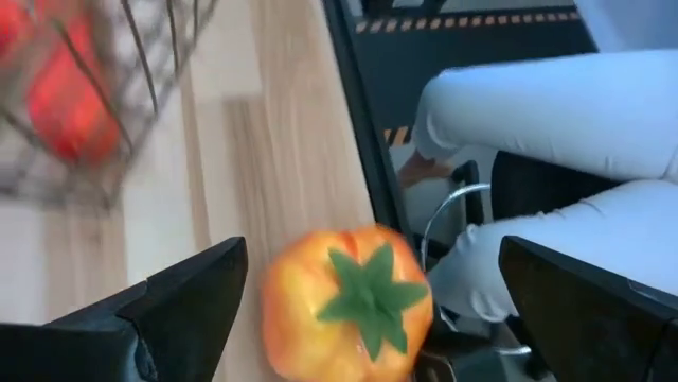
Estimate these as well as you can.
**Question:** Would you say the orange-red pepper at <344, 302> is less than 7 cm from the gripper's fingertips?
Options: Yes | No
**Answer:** Yes

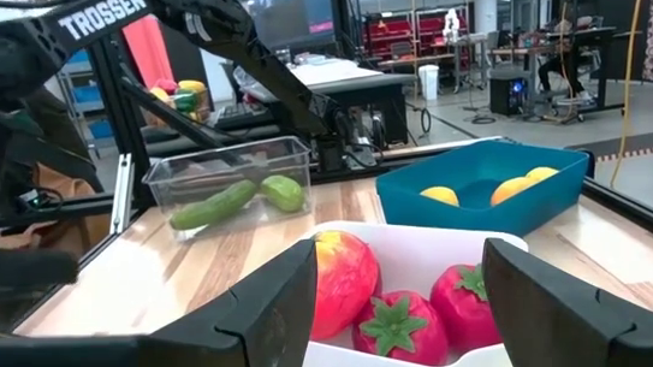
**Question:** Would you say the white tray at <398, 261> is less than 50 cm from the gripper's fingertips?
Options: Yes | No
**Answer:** Yes

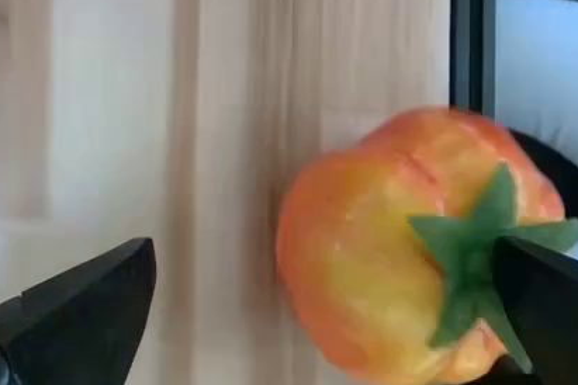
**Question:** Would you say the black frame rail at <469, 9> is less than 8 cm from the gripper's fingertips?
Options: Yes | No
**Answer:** No

